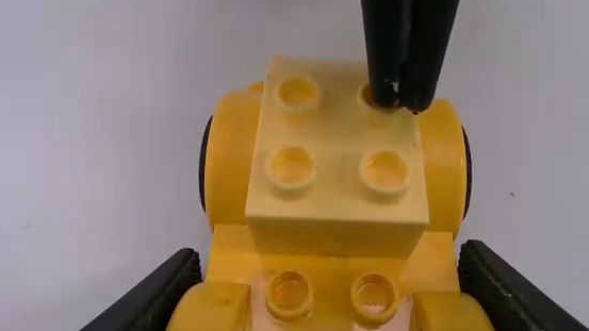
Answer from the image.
Up or down in image to aim the gripper at the pale yellow block located at 338,216: up
vertical error from the gripper axis to the half-built yellow taxi located at 231,169, wrist view (centimetres): up by 2.6
the half-built yellow taxi located at 231,169 left-right relation to gripper: left
the pale yellow block located at 338,216 distance from lens (centimetres): 6.9
